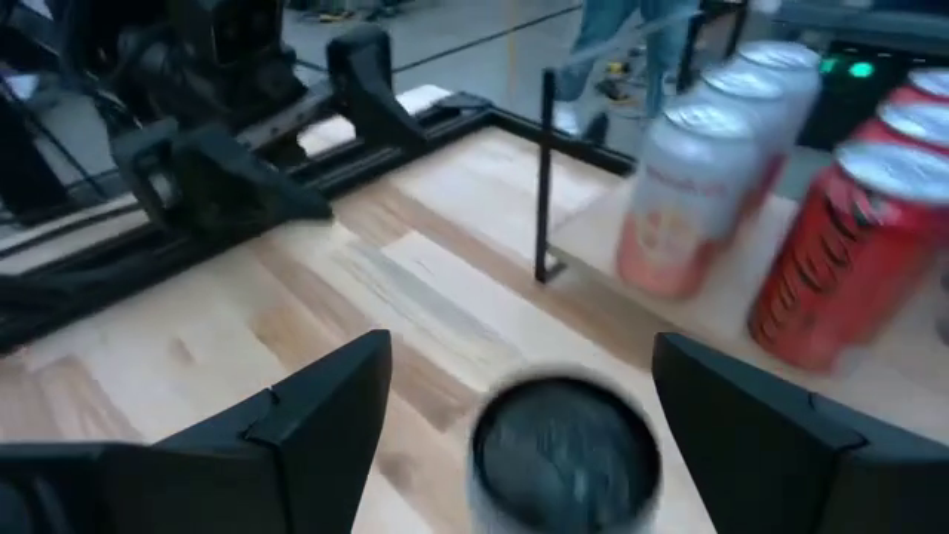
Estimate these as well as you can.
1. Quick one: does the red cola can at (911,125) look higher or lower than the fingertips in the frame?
The red cola can at (911,125) is higher in the frame.
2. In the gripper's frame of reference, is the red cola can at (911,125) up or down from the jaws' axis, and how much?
You'd move 1.5 inches up.
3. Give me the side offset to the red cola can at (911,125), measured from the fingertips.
I'd say 8.6 inches to the right.
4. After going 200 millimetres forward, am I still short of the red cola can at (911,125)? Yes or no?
No.
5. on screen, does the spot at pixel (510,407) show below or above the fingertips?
The spot at pixel (510,407) appears below the fingertips in the picture.
